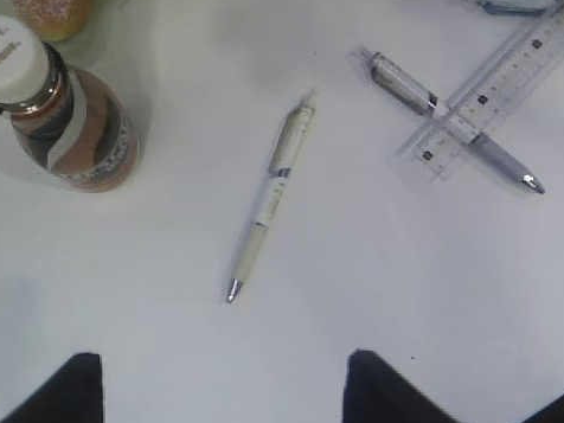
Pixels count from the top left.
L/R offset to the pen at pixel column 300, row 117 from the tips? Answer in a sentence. Laterally, the pen at pixel column 300, row 117 lies away from the gripper tips by 2.1 inches right.
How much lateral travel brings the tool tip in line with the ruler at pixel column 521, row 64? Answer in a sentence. Centering the tool tip on the ruler at pixel column 521, row 64 calls for a sideways translation of 7.5 inches right.
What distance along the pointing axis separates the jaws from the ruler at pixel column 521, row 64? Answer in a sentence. Along the tool axis, the ruler at pixel column 521, row 64 sits beyond the tool tip by 11.3 inches.
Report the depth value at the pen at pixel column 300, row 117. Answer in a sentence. The z-distance from the camera to the pen at pixel column 300, row 117 is 14.8 inches.
